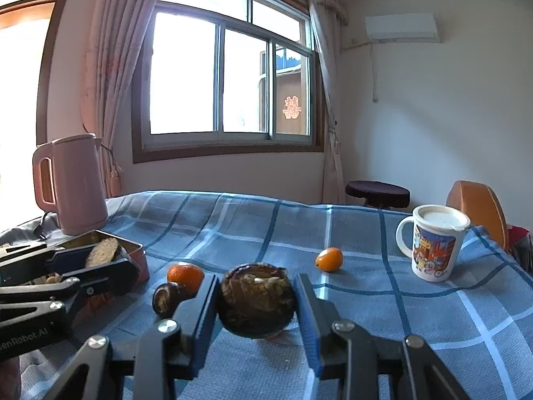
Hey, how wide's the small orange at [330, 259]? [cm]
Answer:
4.0
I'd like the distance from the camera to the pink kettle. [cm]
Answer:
42.2
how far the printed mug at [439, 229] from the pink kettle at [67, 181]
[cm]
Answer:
70.0
